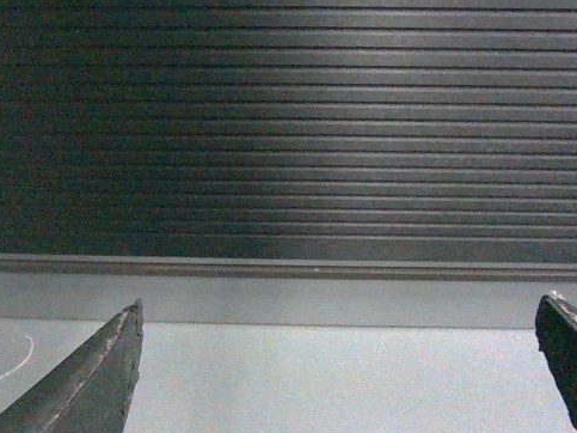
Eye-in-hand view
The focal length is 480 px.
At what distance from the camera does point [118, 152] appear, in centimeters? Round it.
approximately 64 centimeters
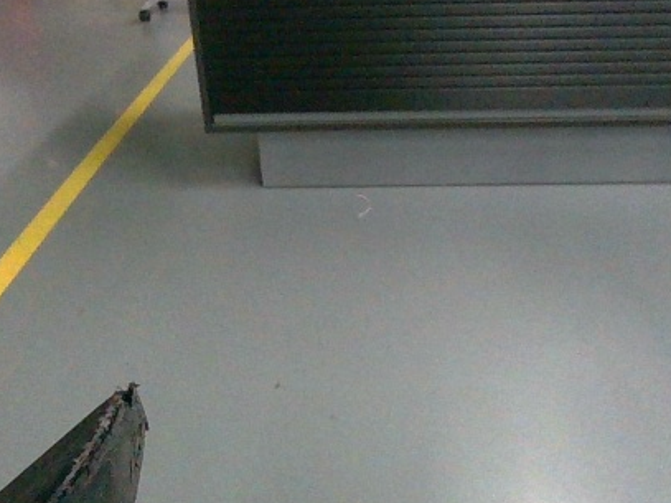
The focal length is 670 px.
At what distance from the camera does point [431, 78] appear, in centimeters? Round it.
approximately 126 centimeters
